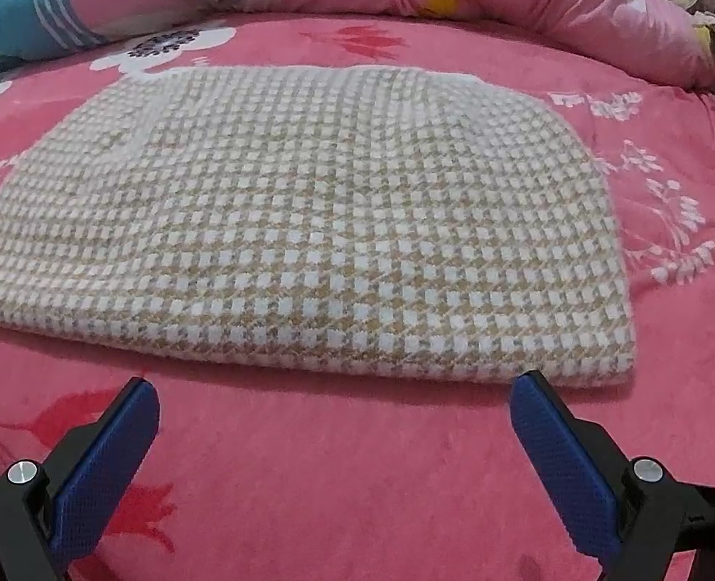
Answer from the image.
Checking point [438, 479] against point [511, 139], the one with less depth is point [438, 479].
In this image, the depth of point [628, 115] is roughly 40.5 cm.
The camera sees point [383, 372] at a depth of 20.0 cm.
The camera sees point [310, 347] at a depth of 19.7 cm.
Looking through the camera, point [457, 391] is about 20.6 cm away.
